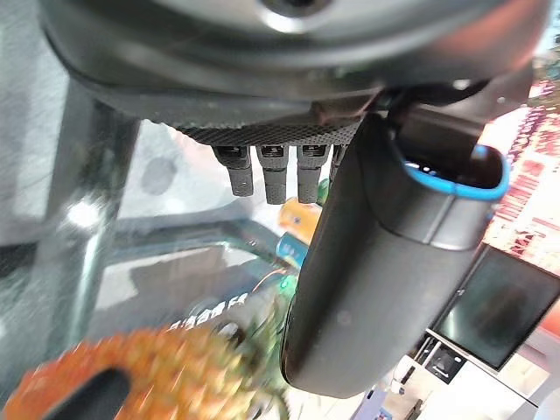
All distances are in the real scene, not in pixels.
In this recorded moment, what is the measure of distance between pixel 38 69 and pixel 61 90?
0.056ft

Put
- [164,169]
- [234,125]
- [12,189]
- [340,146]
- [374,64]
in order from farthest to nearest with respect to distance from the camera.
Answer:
[164,169]
[12,189]
[340,146]
[234,125]
[374,64]

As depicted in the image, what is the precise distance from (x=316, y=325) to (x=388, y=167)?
0.155ft

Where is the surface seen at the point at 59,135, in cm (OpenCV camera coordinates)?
(-17.8, -6.6, 20.2)

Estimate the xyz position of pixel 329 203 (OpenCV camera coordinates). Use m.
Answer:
(0.009, -0.004, 0.066)

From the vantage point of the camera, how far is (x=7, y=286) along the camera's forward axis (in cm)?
22.5

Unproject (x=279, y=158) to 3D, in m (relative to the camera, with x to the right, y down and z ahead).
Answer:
(-0.007, -0.037, 0.157)

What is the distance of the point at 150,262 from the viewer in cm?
33.1

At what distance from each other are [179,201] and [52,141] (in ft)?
0.430

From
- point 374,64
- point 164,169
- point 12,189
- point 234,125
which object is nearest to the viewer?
point 374,64

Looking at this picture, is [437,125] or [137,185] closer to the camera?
[437,125]

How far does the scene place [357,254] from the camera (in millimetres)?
57

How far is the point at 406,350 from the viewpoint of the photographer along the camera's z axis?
0.072 m

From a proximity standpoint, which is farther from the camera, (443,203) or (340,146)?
(340,146)

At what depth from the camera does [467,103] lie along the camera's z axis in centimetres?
4.7

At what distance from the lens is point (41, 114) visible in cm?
18.9

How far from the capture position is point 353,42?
41 mm

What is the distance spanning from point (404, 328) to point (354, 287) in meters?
0.018

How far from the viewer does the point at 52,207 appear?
0.729 ft

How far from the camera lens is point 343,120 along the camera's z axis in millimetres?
66

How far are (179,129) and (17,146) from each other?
193 millimetres

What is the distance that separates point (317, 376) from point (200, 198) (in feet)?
0.951

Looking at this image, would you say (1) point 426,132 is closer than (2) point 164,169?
Yes
